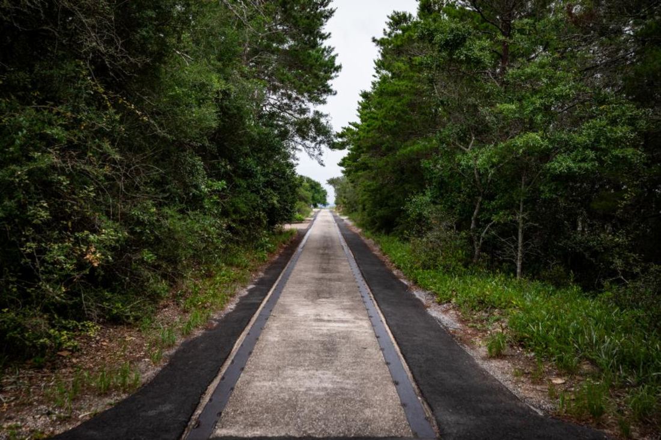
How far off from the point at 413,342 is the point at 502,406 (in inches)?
74.6

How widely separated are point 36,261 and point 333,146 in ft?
50.1

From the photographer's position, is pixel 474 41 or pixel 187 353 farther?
pixel 474 41

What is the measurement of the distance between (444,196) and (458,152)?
1734 millimetres

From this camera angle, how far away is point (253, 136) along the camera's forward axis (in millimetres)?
13172

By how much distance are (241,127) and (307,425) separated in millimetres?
10397

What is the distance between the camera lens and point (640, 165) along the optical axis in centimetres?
772

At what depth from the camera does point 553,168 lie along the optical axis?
7.93 m

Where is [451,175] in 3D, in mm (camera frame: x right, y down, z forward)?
(3875, -1423, 11242)

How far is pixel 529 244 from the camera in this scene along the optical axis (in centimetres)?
1127

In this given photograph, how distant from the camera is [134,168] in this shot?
6.62 m

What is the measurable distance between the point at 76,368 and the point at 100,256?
1386mm

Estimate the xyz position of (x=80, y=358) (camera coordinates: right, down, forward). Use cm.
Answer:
(-326, 180, 458)

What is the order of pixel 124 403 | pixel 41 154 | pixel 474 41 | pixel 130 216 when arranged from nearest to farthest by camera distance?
pixel 124 403 < pixel 41 154 < pixel 130 216 < pixel 474 41

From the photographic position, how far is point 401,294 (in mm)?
8789

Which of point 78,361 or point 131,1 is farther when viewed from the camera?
point 131,1

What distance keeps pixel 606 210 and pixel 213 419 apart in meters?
10.9

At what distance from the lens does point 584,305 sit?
6559 millimetres

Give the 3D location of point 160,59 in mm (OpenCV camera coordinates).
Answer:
(-3411, -3236, 7059)

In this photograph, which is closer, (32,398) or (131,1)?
(32,398)

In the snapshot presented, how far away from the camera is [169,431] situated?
3.12m

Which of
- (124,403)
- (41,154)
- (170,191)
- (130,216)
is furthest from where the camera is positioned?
(170,191)

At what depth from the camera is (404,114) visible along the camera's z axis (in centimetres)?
1480
